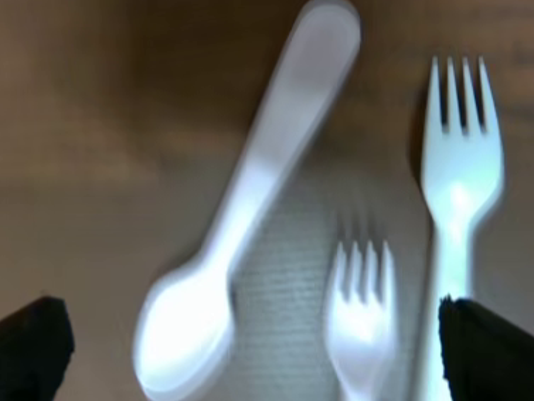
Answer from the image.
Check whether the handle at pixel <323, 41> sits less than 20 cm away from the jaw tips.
yes
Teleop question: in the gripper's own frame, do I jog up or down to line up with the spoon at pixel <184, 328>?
down
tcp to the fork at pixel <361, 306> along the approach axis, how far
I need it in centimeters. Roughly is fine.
6
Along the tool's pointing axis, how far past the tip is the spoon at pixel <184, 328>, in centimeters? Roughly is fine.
6
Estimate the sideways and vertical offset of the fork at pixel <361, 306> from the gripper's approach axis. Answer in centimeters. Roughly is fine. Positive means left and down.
-4, 5
